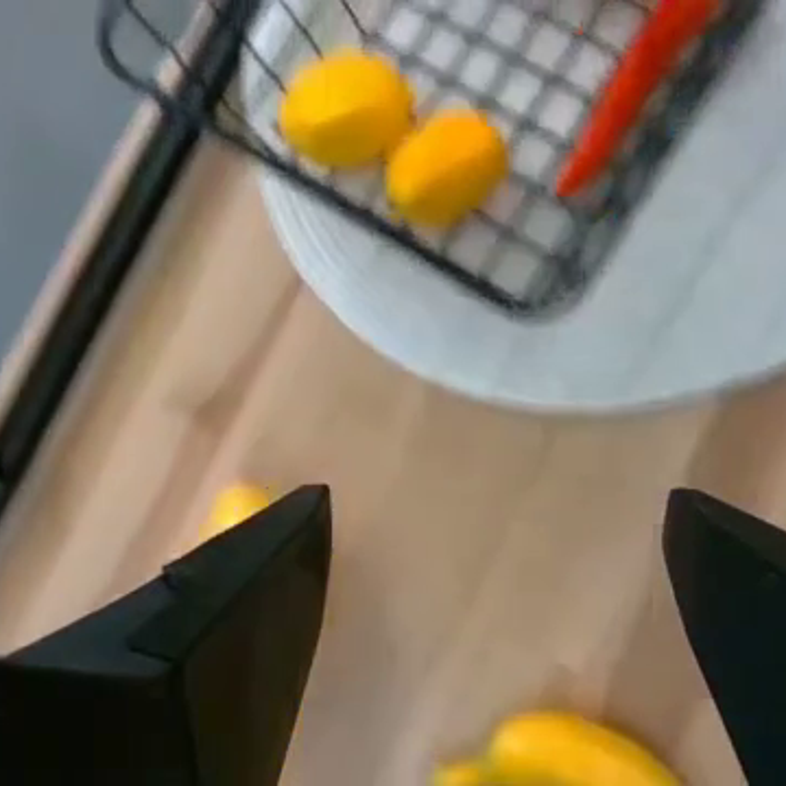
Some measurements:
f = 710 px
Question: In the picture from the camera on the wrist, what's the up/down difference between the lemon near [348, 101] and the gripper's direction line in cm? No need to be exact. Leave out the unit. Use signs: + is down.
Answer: -7

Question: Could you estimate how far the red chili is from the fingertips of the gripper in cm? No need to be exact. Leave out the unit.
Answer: 32

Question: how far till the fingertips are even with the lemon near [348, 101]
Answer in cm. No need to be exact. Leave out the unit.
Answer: 28

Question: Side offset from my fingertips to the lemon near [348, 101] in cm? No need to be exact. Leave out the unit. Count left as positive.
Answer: 6

